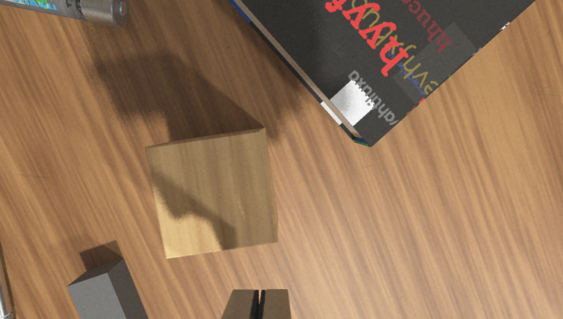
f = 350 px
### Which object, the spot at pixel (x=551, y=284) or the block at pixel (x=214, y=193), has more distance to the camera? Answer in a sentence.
Of the two, the spot at pixel (x=551, y=284) and the block at pixel (x=214, y=193), the farther is the spot at pixel (x=551, y=284).

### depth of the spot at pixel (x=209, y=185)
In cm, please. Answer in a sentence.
The spot at pixel (x=209, y=185) lies at roughly 14.2 centimeters from the camera.

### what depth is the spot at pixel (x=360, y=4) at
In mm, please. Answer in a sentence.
In camera coordinates, the spot at pixel (x=360, y=4) has a depth of 146 millimeters.

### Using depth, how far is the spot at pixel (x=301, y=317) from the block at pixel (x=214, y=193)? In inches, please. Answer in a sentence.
The distance of the spot at pixel (x=301, y=317) from the block at pixel (x=214, y=193) is about 4.0 inches.

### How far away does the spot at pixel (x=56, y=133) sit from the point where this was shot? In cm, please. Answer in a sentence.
In this image, the depth of the spot at pixel (x=56, y=133) is roughly 18.5 centimeters.

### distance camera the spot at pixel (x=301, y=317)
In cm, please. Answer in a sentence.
From where the picture was taken, the spot at pixel (x=301, y=317) is about 19.8 centimeters away.

